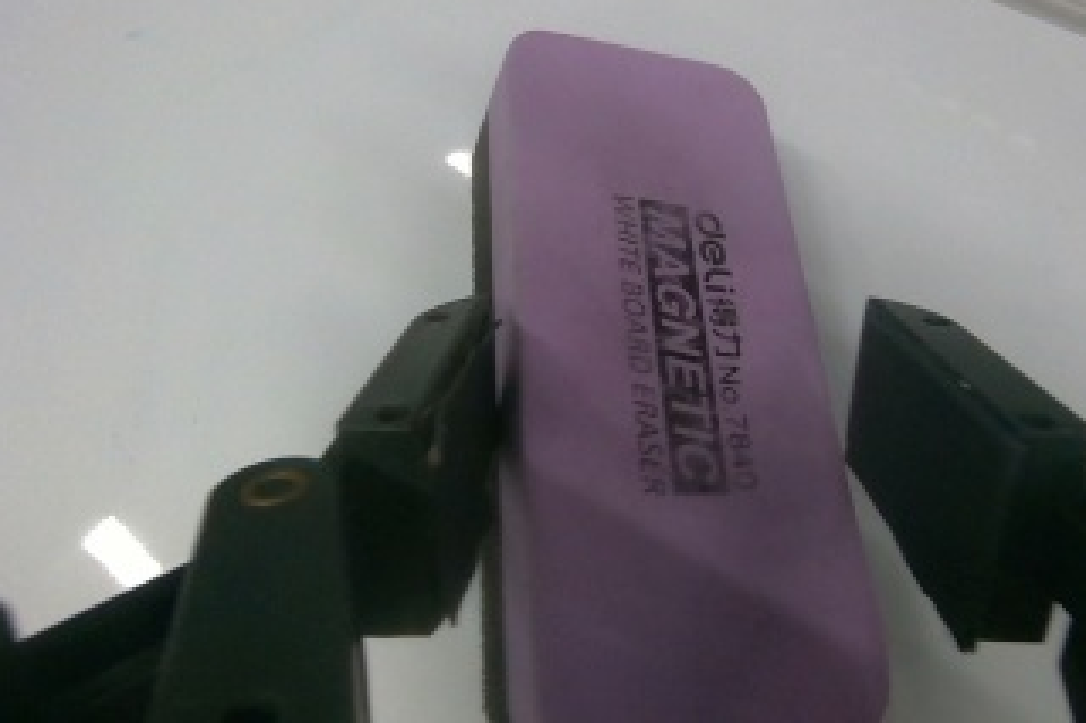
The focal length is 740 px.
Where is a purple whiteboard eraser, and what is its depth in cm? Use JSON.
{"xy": [687, 595], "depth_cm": 8.2}
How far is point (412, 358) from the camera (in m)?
0.082
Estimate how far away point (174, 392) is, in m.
0.153
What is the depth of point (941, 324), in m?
0.090
